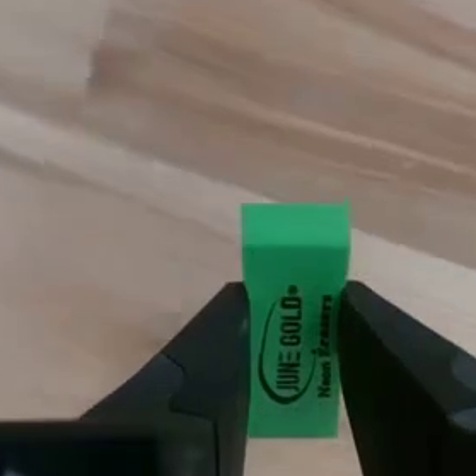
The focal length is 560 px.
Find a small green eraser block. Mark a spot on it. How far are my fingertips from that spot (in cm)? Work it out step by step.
Where the fingertips would meet: at (300, 304), depth ≈ 10.9 cm
Small green eraser block: at (296, 246), depth ≈ 9.6 cm
Ahead = object depth - fingertip depth = 9.6 - 10.9 = -1.3 cm
Right of the fingertips ≈ -0.2 cm
Down from the fingertips ≈ -1.2 cm
Straight-line distance = √(ahead² + right² + down²) = √((-1.3)² + (-0.2)² + (-1.2)²) = 1.8 cm
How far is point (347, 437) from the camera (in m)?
0.151
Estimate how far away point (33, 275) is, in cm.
13.5
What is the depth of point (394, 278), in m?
0.140
